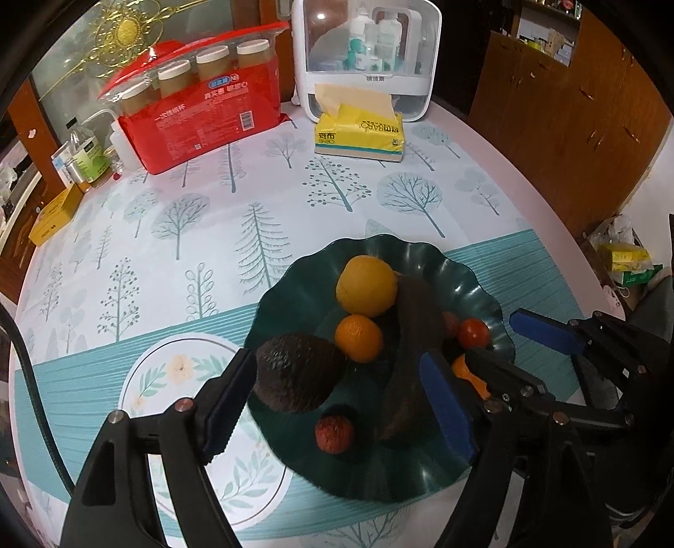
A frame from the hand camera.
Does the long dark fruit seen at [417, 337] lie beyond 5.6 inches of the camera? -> yes
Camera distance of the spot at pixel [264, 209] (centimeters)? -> 31.3 centimeters
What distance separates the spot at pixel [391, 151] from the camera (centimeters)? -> 34.4 centimeters
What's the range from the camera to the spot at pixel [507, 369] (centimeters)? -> 10.7 centimeters
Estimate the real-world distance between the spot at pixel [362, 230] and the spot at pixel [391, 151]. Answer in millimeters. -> 153 millimeters
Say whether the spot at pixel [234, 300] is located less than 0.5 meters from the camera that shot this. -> yes
